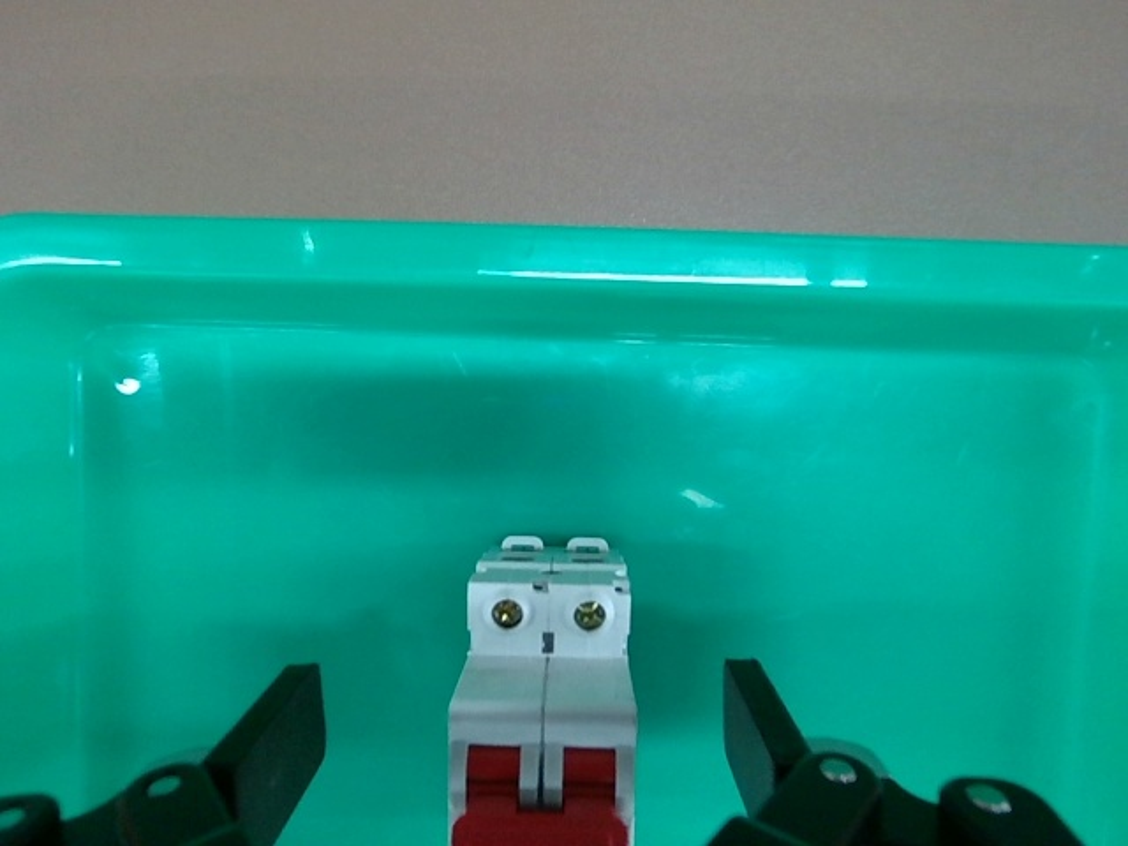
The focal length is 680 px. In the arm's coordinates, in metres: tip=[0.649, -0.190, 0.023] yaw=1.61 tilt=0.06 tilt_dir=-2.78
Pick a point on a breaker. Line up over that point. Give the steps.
Breaker: pixel (547, 688)
Where the gripper would land: (523, 674)
Offset right in the picture ≈ 0.007 m
Offset up in the picture ≈ 0.009 m (measured parallel to the ground, though from here the point appears below the landing spot)
Picture right, in the arm's axes = (cos(yaw), sin(yaw)) = (cos(1.61), sin(1.61)) = (-0.039, 0.999)
Picture up, in the arm's axes = (-sin(yaw), cos(yaw)) = (-0.999, -0.039)
Move = offset right × picture right + offset up × picture up = 0.007 × (-0.039, 0.999) + 0.009 × (-0.999, -0.039) = (-0.009, 0.007) m
Goal = tip + move = (0.649, -0.190) + (-0.009, 0.007) = (0.640, -0.183) m
Distance to move = √((-0.009)² + 0.007²) = 0.011 m
Lined up already (within 0.02 m)? 0.011 < 0.02, so yes
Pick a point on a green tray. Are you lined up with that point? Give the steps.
Green tray: pixel (882, 459)
Where the gripper would land: (523, 674)
Offset right in the picture ≈ 0.098 m
Offset up in the picture ≈ 0.048 m
Picture right, in the arm's axes = (cos(yaw), sin(yaw)) = (cos(1.61), sin(1.61)) = (-0.039, 0.999)
Picture up, in the arm's axes = (-sin(yaw), cos(yaw)) = (-0.999, -0.039)
Move = offset right × picture right + offset up × picture up = 0.098 × (-0.039, 0.999) + 0.048 × (-0.999, -0.039) = (-0.052, 0.096) m
Goal = tip + move = (0.649, -0.190) + (-0.052, 0.096) = (0.597, -0.094) m
Distance to move = √((-0.052)² + 0.096²) = 0.109 m
Lined up (within 0.02 m)? 0.109 ≥ 0.02, so no
